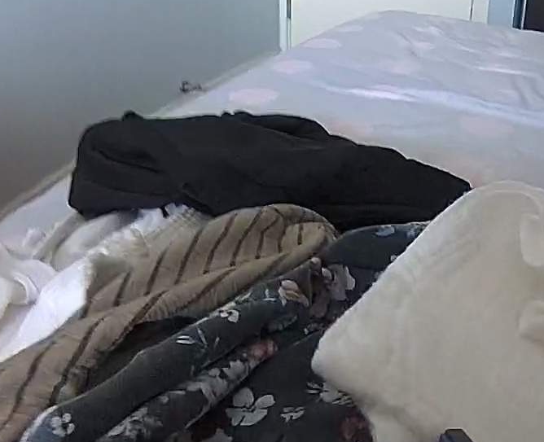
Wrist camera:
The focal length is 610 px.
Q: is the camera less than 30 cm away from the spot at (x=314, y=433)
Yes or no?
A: yes
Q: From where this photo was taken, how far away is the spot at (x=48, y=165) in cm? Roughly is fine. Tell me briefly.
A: Roughly 161 cm from the viewpoint.
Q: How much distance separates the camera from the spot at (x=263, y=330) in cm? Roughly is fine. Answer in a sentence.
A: The spot at (x=263, y=330) sits about 23 cm away.
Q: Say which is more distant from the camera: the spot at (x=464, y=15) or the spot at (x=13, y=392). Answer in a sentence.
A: The spot at (x=464, y=15) sits farther back.
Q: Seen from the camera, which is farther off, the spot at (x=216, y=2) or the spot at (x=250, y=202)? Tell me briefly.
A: Looks like the spot at (x=216, y=2).
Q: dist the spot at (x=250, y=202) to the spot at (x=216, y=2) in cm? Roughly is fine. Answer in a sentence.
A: They're about 180 cm apart.
